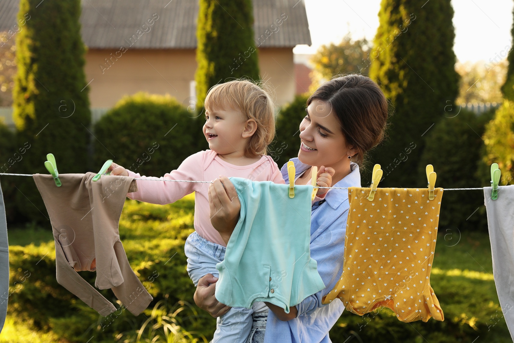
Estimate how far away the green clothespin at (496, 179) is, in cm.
180.4
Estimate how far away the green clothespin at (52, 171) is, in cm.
189.6
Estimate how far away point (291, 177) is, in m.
1.761
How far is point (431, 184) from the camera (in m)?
1.792
